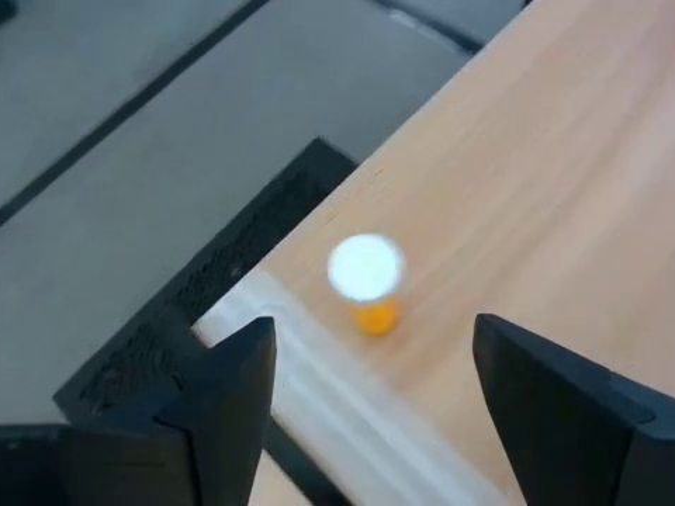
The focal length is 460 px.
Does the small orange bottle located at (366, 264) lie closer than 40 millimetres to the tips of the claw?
No.
